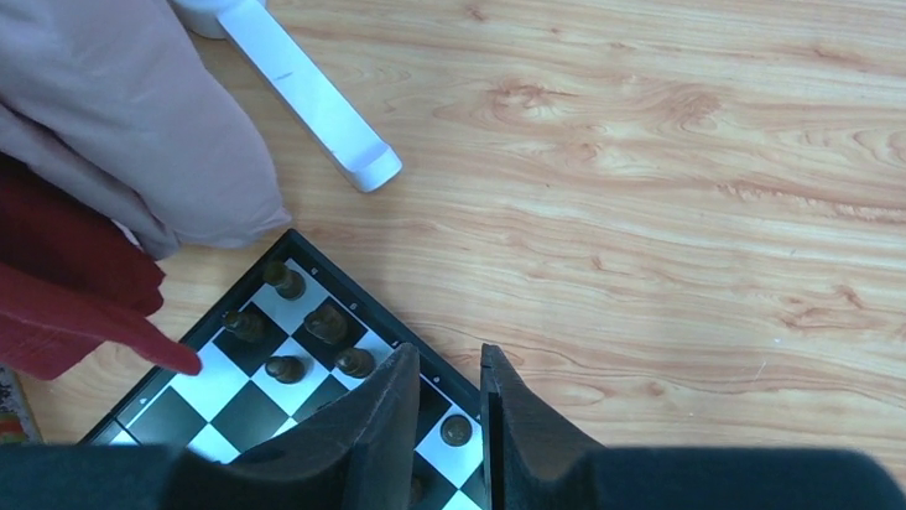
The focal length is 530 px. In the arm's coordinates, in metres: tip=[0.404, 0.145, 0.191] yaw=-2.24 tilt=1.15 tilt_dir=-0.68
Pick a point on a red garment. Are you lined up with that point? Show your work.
Red garment: at (57, 301)
Going straight down, the gripper lands at: (455, 401)
Gap right in the picture: about -0.118 m
Gap up in the picture: about 0.017 m
Picture right, in the arm's axes = (cos(yaw), sin(yaw)) = (cos(-2.24), sin(-2.24)) = (-0.620, -0.784)
Picture up, in the arm's axes = (-sin(yaw), cos(yaw)) = (0.784, -0.620)
Move = gap right * picture right + gap up * picture up = -0.118 * (-0.620, -0.784) + 0.017 * (0.784, -0.620) = (0.086, 0.082) m
Goal = tip + move = (0.404, 0.145) + (0.086, 0.082) = (0.490, 0.227) m
Distance to move = sqrt(0.086^2 + 0.082^2) = 0.119 m
Lined up (within 0.02 m)? 0.119 >= 0.02, so no
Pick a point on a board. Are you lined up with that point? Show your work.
Board: at (214, 412)
Going straight down, the gripper lands at: (455, 401)
Gap right in the picture: about -0.132 m
Gap up in the picture: about -0.007 m
Picture right, in the arm's axes = (cos(yaw), sin(yaw)) = (cos(-2.24), sin(-2.24)) = (-0.620, -0.784)
Picture up, in the arm's axes = (-sin(yaw), cos(yaw)) = (0.784, -0.620)
Move = gap right * picture right + gap up * picture up = -0.132 * (-0.620, -0.784) + (-0.007) * (0.784, -0.620) = (0.076, 0.108) m
Goal = tip + move = (0.404, 0.145) + (0.076, 0.108) = (0.480, 0.253) m
Distance to move = sqrt(0.076^2 + 0.108^2) = 0.132 m
Lined up (within 0.02 m)? 0.132 >= 0.02, so no
